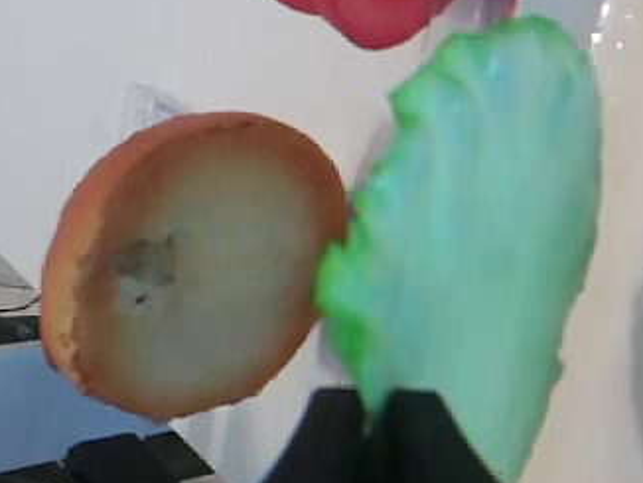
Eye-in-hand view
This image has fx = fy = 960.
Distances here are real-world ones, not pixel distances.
distance from point (265, 338) to point (622, 324) is roughly 10.8cm
The direct distance between point (0, 4) and point (223, 223) works out to 31.3cm.
The distance between the lens and point (24, 385) is 104.9cm.
The distance from the camera to point (0, 4) comes out to 52.8cm.
Relative to the camera, point (142, 164) sits at a depth of 25.9cm.
Comparing how far point (265, 338) and point (622, 324) are from the camera, the farther is point (265, 338).
The distance separating point (142, 164) and point (24, 385) is roughly 85.2cm.
Looking at point (60, 424) and point (223, 223), what sits nearer the lens is point (223, 223).
